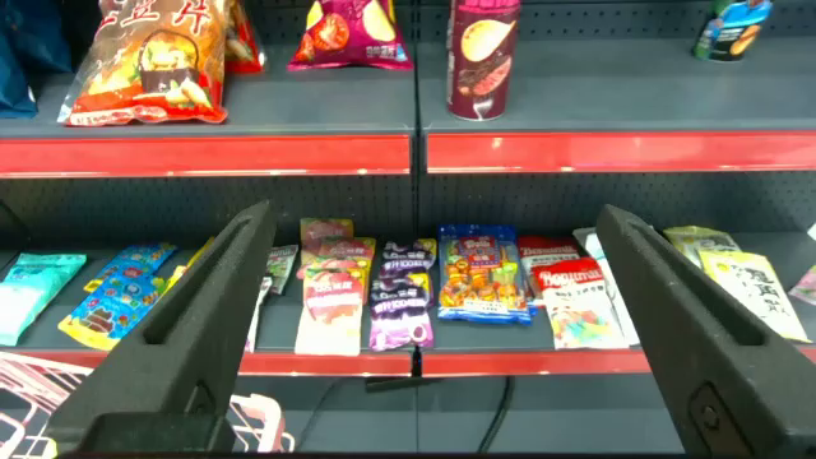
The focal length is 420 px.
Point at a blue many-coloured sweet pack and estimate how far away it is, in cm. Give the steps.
Location: (482, 274)
Opposite edges: (441, 274), (520, 274)
Apparent size = 520 - 441 = 79 px
True size ≈ 14.8 cm
Depth = focal length * true size / apparent size = 420 * 14.8 / 79 = 78.7 cm
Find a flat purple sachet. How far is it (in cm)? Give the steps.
Location: (399, 297)
Opposite edges: (370, 293), (430, 296)
Apparent size = sqrt((430 - 370)^2 + (296 - 293)^2) = 60 px
True size ≈ 11.1 cm
Depth = focal length * true size / apparent size = 420 * 11.1 / 60 = 77.7 cm
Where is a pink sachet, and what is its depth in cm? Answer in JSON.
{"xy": [335, 300], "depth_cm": 73.4}
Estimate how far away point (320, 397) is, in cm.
103.4
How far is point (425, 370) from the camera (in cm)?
70.3
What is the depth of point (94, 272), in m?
0.82
